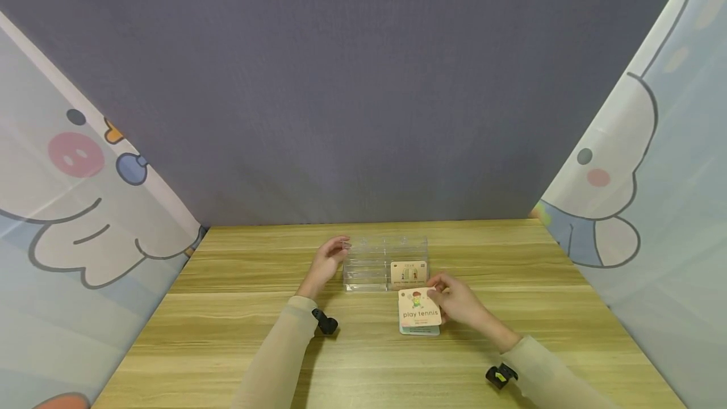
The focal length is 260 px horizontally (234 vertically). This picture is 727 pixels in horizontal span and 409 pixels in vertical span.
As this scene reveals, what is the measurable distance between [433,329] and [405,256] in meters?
0.173

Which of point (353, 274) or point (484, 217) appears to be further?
point (484, 217)

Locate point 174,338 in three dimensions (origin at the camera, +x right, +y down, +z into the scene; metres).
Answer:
(-0.396, 0.306, 0.529)

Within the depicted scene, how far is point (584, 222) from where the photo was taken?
23.63 inches

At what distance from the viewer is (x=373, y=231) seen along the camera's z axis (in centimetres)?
74.3

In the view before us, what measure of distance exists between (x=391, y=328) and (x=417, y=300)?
8.5cm

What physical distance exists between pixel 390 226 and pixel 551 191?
0.438 m

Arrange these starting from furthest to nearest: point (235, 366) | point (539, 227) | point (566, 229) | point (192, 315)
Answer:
point (539, 227) → point (566, 229) → point (192, 315) → point (235, 366)

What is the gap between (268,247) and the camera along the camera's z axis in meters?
0.713

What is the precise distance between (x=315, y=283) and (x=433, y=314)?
0.241 meters

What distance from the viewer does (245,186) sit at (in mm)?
646

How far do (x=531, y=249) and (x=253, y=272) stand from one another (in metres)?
0.725

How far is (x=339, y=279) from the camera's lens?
2.026ft

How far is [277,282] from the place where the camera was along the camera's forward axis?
63.7 centimetres

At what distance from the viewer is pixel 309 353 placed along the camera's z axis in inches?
19.76

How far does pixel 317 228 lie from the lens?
0.768 meters

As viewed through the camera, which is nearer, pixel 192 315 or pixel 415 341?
pixel 415 341

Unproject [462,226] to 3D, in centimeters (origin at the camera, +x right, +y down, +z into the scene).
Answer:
(28.1, 7.2, 74.4)

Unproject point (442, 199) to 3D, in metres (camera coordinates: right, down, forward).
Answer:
(0.209, -0.015, 0.694)

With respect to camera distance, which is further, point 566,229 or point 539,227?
point 539,227

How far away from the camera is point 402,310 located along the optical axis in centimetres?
53.4

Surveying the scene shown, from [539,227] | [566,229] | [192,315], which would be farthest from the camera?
[539,227]

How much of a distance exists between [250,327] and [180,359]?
0.130 metres
